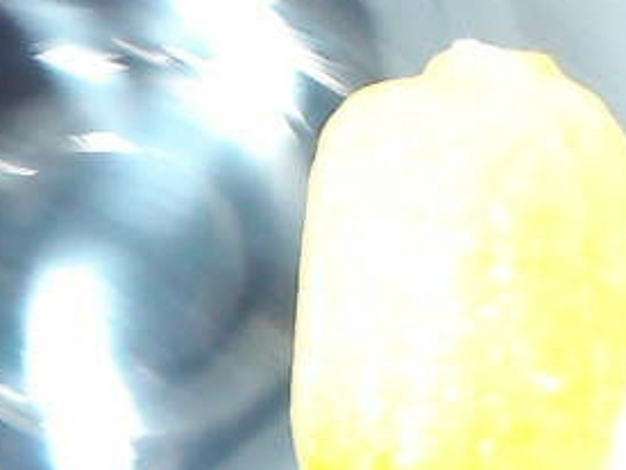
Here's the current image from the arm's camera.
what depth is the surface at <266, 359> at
32.7 centimeters

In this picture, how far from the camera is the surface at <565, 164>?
10.5 centimeters

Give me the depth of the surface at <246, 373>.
32.4 centimeters

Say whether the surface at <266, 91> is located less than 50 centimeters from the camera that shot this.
yes

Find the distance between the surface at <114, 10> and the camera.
35.5 centimeters

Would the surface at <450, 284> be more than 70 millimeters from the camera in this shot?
yes

